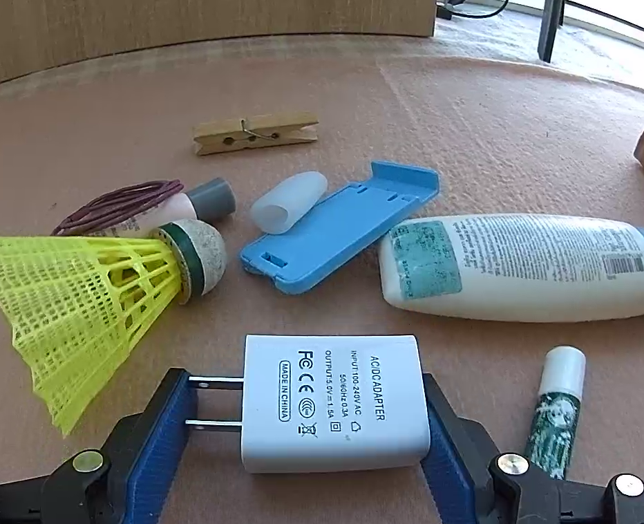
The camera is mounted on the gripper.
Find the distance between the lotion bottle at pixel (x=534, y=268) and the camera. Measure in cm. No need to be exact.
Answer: 13 centimeters.
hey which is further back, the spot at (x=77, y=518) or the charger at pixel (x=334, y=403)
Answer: The charger at pixel (x=334, y=403).
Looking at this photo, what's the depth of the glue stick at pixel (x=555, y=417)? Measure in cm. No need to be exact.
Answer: 11 centimeters.
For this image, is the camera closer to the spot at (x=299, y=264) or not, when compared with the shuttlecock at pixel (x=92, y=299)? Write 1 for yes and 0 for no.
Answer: 0
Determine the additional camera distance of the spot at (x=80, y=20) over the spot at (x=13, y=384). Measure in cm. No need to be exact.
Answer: 13 centimeters.
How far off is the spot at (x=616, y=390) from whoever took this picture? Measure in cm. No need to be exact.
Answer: 13 centimeters.
